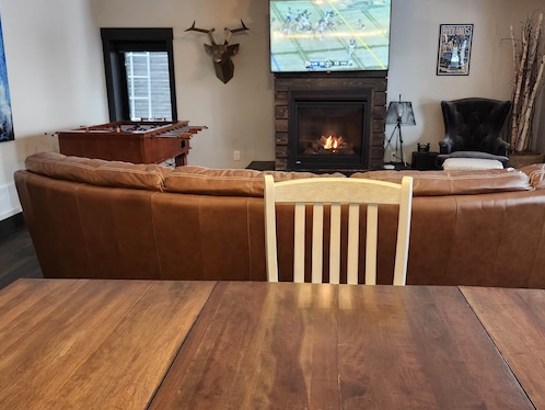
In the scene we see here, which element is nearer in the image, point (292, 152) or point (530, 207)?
point (530, 207)

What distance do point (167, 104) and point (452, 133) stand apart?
11.7 ft

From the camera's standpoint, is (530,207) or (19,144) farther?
(19,144)

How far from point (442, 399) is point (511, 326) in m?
0.32

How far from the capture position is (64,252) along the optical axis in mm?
2496

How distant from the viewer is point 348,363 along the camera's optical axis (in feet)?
2.82

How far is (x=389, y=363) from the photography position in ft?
2.82

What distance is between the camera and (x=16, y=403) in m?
0.77

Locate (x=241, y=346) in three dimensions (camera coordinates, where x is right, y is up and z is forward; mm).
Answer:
(-60, -274, 921)

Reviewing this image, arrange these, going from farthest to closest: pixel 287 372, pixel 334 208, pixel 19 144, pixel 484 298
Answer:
pixel 19 144, pixel 334 208, pixel 484 298, pixel 287 372

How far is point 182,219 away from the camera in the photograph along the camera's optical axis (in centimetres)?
213

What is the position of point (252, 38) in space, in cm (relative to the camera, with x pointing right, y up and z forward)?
(-24, 201, 571)

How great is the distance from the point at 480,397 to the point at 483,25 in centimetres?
566

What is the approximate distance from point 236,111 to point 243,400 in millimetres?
5414

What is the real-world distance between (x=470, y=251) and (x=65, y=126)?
4.34 meters

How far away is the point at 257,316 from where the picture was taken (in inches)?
40.9

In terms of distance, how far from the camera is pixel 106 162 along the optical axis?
2.43m

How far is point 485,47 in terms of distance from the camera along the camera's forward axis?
18.0 ft

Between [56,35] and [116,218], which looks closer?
[116,218]

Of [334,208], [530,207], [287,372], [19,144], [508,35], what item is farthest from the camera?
[508,35]

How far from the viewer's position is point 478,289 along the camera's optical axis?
3.79ft

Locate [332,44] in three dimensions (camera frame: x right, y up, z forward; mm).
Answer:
(653, 1751, 5112)

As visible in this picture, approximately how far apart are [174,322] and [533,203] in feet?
5.70
